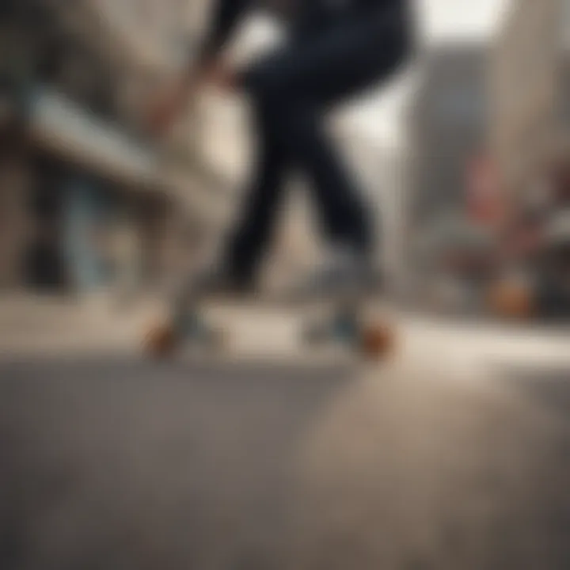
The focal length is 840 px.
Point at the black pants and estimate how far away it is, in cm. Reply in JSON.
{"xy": [305, 134], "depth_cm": 257.0}
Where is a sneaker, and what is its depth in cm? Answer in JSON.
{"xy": [340, 278], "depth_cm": 251.3}
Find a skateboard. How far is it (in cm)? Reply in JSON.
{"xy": [313, 331], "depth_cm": 266.4}
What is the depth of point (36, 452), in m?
1.762
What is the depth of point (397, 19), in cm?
254.4
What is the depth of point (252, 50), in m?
2.644
